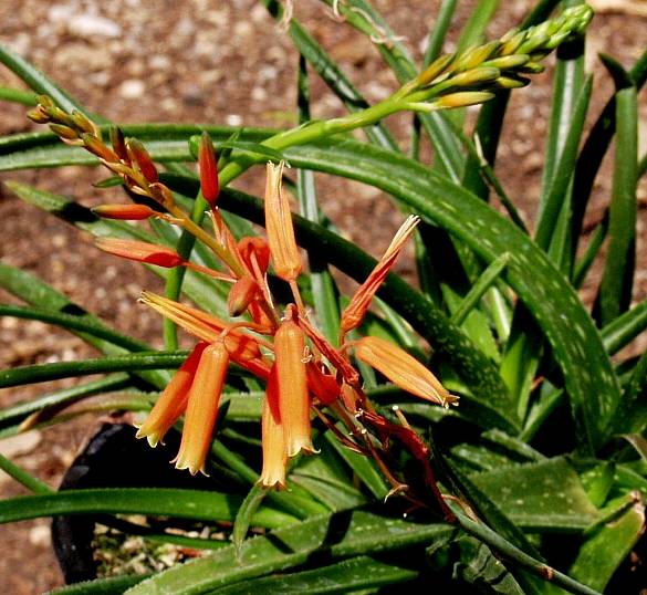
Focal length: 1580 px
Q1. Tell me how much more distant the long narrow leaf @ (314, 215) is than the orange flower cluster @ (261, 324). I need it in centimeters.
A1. 18.0 cm

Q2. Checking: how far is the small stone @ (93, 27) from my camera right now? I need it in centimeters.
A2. 92.0 cm

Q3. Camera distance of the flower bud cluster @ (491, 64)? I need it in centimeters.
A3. 42.3 cm

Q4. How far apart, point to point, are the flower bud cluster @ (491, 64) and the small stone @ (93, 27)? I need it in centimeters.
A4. 53.7 cm

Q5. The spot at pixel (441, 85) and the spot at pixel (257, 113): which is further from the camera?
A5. the spot at pixel (257, 113)

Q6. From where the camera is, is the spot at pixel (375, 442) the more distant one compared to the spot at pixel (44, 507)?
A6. no

